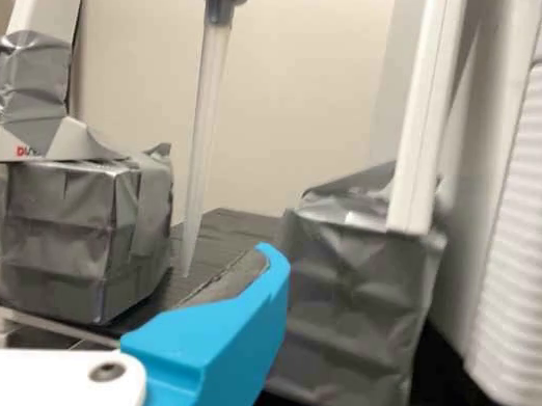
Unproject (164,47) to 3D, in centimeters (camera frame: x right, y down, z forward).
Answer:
(-26.1, -38.2, 110.9)

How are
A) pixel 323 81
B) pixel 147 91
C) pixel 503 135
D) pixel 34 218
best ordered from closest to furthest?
pixel 503 135, pixel 34 218, pixel 323 81, pixel 147 91

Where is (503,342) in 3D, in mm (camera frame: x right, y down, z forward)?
(107, 65, 217)

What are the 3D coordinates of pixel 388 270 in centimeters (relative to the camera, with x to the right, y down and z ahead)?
(6.1, 3.5, 23.6)

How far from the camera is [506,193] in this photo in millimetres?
229

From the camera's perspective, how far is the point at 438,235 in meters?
0.23

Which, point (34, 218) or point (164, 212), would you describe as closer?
point (34, 218)

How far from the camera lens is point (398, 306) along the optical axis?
0.24 meters

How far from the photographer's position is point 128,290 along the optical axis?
340mm

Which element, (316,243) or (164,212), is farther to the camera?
(164,212)

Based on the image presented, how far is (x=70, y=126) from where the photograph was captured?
35.1 centimetres

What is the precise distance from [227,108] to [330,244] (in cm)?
89.3

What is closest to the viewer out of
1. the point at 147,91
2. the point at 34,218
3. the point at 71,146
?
the point at 34,218

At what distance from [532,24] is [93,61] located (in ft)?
3.79

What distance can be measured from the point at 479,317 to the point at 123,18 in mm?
1137

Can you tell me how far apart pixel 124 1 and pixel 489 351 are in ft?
3.81

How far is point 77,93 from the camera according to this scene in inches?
47.71

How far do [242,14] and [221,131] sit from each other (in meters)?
0.27

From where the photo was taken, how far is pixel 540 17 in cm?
22.3

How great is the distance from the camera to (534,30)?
0.744 feet

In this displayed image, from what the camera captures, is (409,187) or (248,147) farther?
(248,147)

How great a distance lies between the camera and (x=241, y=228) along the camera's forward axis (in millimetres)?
681

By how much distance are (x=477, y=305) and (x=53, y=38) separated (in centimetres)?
32.5
